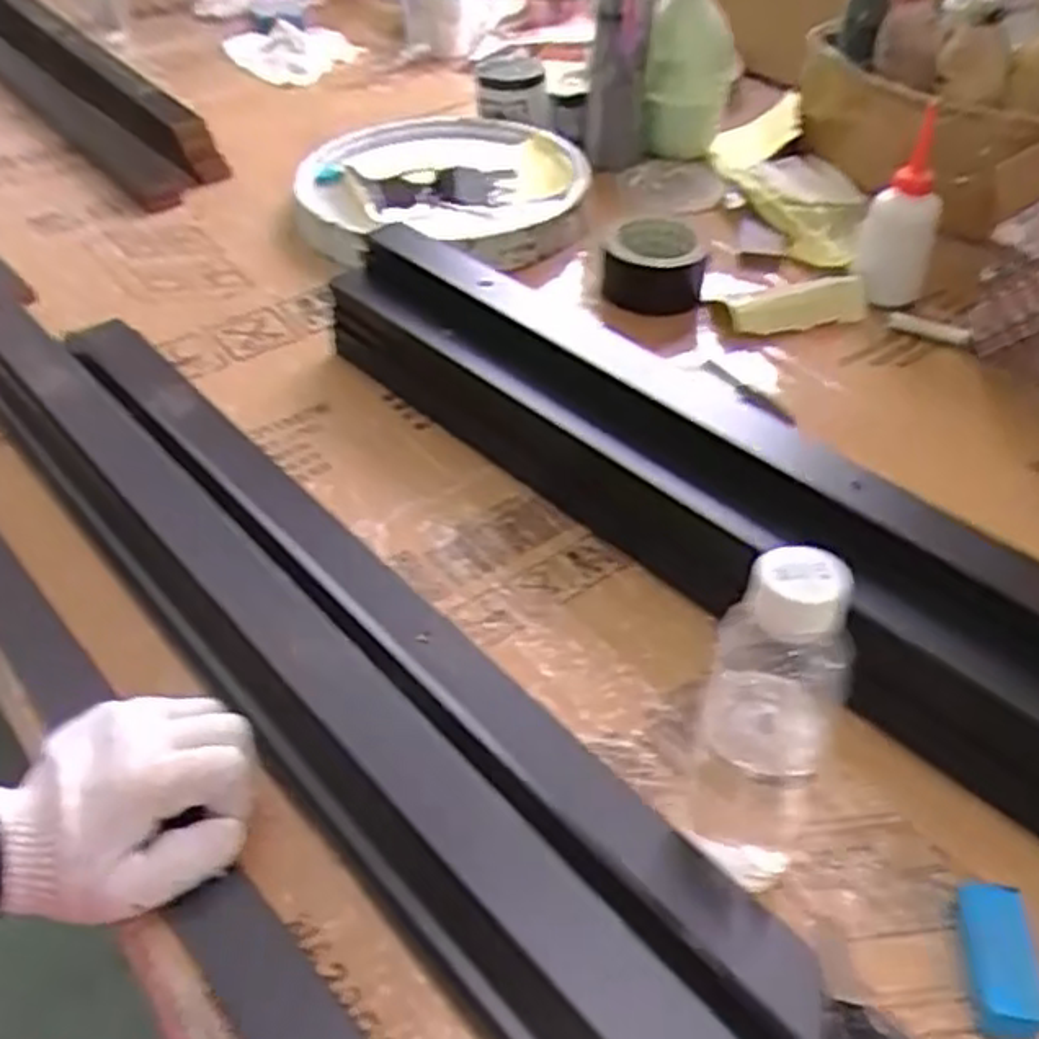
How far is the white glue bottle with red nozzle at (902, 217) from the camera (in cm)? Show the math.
Endpoints: (931, 100), (880, 308)
Actual size ~ 17.6 cm
Size in pixels = sqrt((931 - 880)**2 + (308 - 100)**2) = 214 px
Focal length ~ 960 px
Distance = focal length * actual size / size in pixels = 960 * 17.6 / 214 = 79.0 cm
